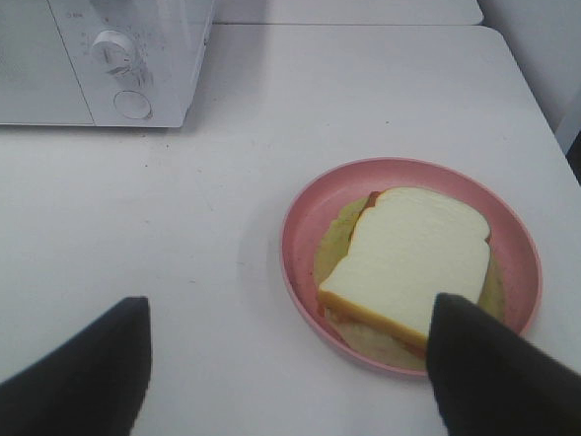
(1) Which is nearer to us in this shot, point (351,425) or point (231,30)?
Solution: point (351,425)
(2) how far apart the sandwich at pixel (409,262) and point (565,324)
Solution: ~0.139 m
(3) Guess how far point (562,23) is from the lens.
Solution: ~0.559 m
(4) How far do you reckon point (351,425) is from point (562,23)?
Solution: ~0.500 m
